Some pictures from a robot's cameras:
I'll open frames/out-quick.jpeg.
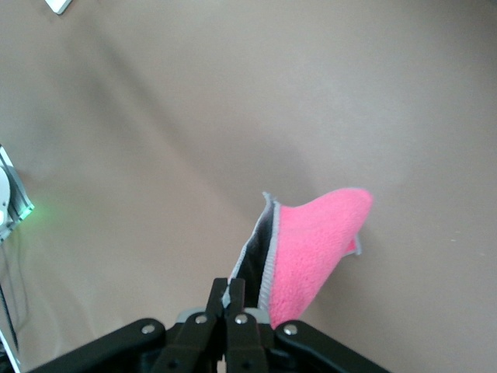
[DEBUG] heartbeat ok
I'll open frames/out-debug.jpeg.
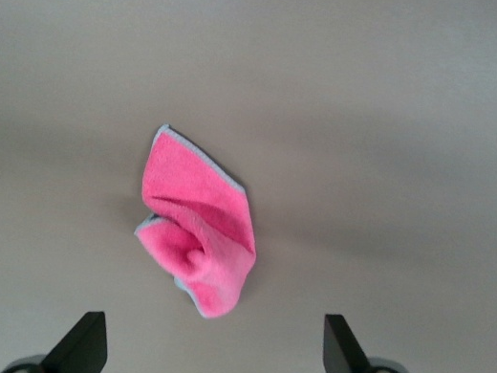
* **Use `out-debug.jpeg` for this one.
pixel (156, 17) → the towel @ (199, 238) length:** 19.3 centimetres
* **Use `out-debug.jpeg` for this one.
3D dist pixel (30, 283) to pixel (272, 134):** 32.2 centimetres
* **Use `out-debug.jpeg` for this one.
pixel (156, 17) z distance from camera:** 31.5 centimetres
